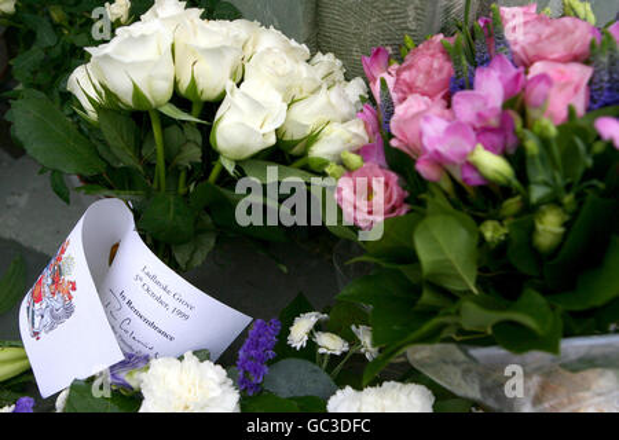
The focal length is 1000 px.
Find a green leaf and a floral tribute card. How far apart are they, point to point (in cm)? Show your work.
Green leaf: pixel (54, 138), depth ≈ 69.2 cm
Floral tribute card: pixel (116, 304), depth ≈ 69.0 cm
Offset across the image ≈ 12.3 cm
Depth offset = 69.2 − 69.0 = 0.2 cm
Straight-line distance = √(offset across the image² + depth offset²) = √(12.3² + 0.2²) = 12.3 cm
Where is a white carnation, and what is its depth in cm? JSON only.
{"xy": [383, 399], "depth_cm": 59.5}
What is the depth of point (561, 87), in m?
0.542
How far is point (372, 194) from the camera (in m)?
0.582
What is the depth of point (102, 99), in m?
0.677
